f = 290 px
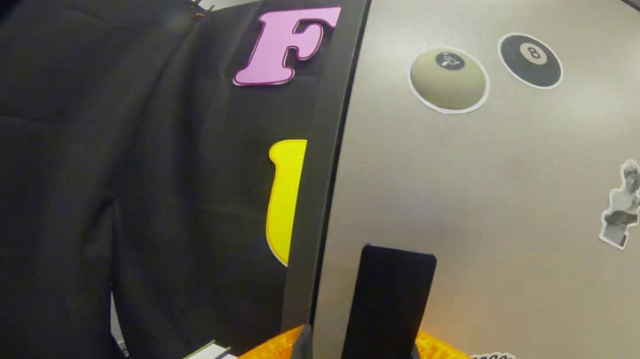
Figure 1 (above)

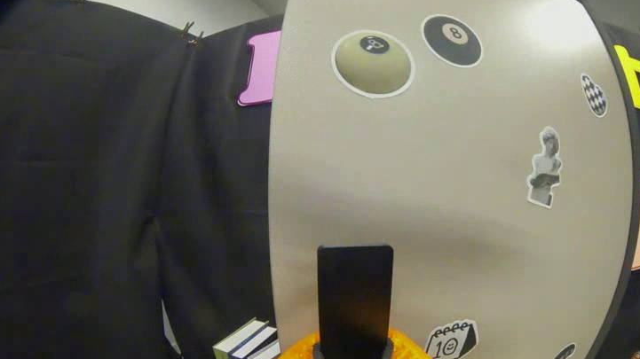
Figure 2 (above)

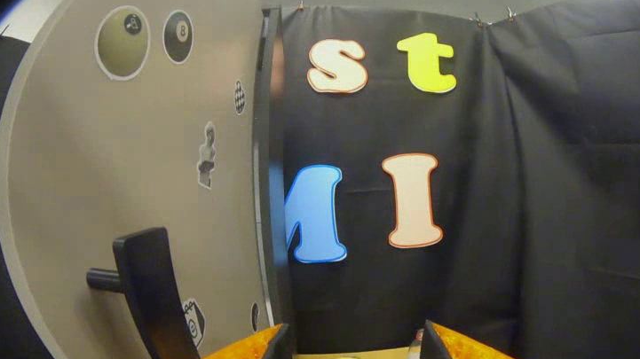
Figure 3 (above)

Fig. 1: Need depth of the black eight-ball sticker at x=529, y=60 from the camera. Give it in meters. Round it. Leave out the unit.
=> 0.13
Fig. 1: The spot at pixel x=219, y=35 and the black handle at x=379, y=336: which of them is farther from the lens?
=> spot at pixel x=219, y=35
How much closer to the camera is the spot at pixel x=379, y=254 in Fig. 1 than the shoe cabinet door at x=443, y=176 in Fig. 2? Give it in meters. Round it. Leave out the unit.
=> 0.04
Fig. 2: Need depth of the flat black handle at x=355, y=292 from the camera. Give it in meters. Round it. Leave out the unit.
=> 0.11
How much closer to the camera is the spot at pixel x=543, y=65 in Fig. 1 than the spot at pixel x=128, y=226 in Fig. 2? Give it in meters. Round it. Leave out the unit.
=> 0.59
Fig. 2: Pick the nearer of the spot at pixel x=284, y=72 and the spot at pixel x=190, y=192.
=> spot at pixel x=284, y=72
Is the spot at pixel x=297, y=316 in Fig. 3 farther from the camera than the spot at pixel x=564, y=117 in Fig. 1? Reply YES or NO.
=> YES
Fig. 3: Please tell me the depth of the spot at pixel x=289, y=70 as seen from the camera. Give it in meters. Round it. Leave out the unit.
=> 0.87
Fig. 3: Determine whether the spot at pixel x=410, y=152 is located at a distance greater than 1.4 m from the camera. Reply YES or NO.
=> NO
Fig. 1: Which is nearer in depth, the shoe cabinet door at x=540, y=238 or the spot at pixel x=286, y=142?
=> shoe cabinet door at x=540, y=238
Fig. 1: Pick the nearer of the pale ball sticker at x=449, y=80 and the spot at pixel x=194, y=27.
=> pale ball sticker at x=449, y=80
